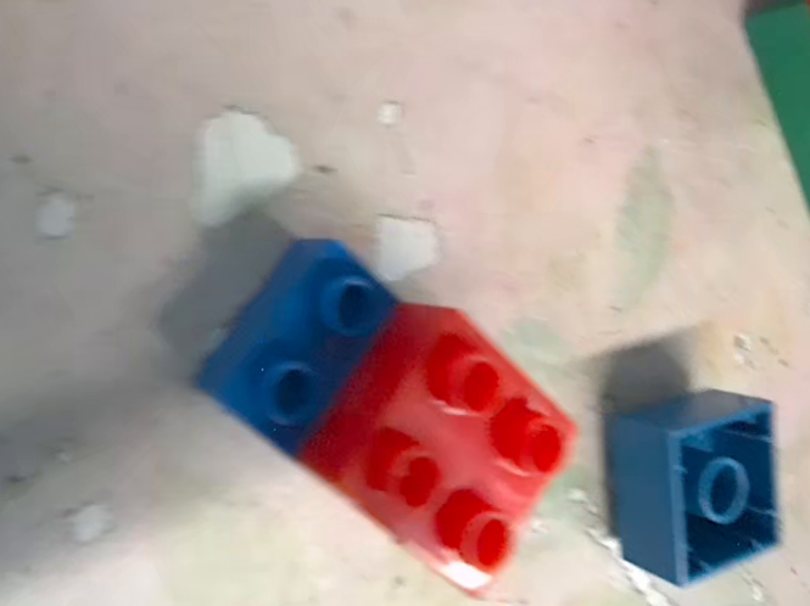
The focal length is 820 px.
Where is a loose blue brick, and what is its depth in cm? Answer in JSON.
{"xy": [693, 484], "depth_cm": 17.2}
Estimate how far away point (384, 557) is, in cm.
16.0
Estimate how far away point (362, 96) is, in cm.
15.4
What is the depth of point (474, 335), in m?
0.126
